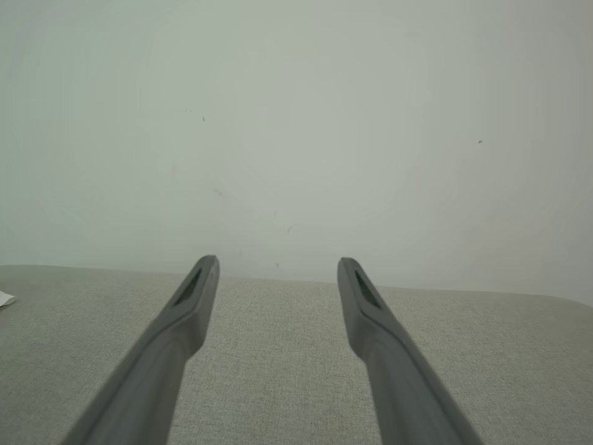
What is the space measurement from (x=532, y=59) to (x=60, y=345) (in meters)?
0.874

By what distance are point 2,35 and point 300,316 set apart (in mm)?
913

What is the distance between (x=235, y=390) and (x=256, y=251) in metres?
0.498

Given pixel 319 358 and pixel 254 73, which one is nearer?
pixel 319 358

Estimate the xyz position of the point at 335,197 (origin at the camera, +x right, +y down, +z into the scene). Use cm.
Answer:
(8.6, -5.5, 69.0)

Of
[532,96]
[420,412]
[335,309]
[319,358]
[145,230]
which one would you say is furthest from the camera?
[145,230]

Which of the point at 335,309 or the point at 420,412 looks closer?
the point at 420,412

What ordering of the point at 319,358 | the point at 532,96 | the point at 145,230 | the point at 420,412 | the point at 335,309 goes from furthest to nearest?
the point at 145,230
the point at 532,96
the point at 335,309
the point at 319,358
the point at 420,412

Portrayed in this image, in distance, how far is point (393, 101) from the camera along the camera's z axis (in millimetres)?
639

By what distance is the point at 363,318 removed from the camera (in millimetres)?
85

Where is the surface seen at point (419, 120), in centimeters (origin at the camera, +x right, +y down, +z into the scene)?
(24.6, -20.5, 64.1)

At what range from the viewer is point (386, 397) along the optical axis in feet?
0.226

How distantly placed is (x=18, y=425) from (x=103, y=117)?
2.193 feet

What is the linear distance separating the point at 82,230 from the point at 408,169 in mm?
817

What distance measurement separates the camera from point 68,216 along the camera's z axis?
0.767 metres

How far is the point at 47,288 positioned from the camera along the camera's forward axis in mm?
440

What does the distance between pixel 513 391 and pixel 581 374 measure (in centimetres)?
8.8

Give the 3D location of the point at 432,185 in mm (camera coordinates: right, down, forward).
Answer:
(286, -78, 665)

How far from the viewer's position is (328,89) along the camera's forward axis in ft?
2.118

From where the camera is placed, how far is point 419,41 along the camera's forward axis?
24.12 inches

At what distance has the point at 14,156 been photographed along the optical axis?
74.0cm

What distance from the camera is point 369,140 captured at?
2.159 ft

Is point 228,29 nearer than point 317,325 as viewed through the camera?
No
